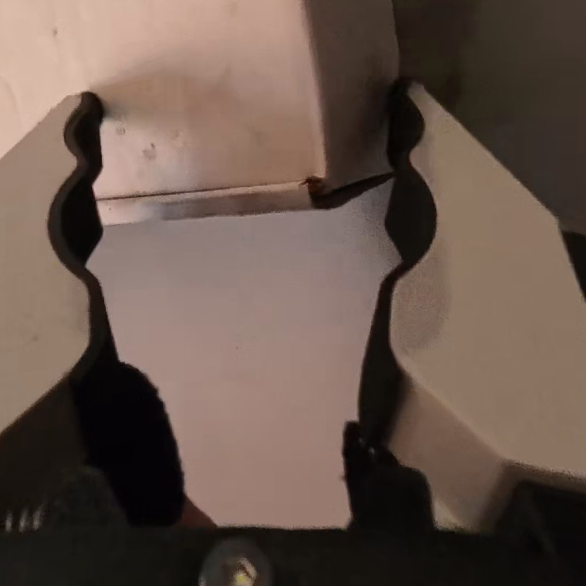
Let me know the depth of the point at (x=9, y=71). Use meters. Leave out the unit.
0.148
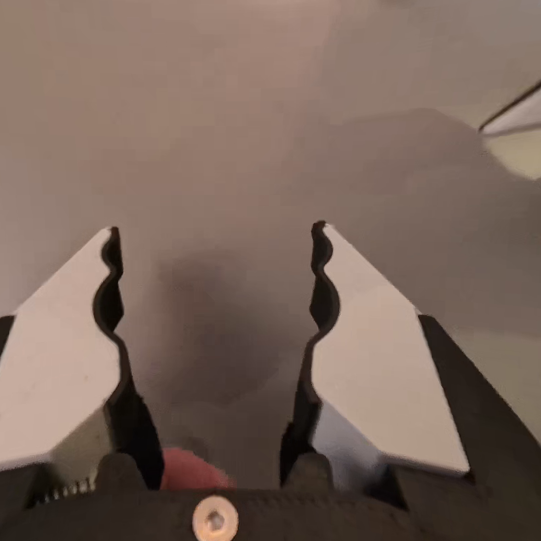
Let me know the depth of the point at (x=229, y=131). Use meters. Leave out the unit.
0.202
